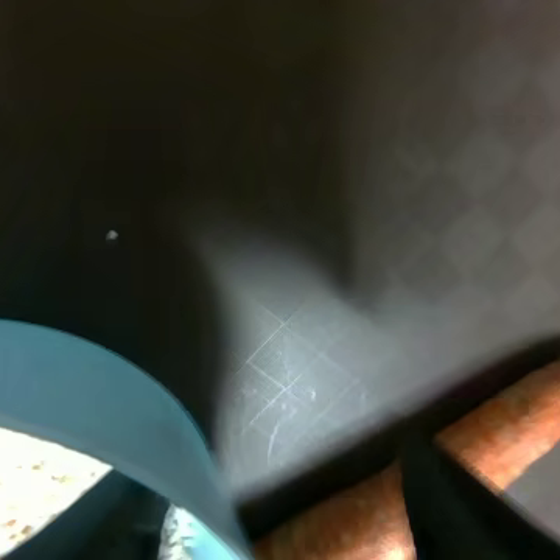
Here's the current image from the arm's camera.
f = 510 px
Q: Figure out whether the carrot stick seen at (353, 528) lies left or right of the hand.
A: right
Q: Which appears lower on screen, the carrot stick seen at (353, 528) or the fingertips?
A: the carrot stick seen at (353, 528)
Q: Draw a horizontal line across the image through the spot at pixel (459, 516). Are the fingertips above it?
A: yes
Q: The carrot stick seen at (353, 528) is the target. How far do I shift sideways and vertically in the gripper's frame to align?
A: 1.8 cm to the right / 3.7 cm down
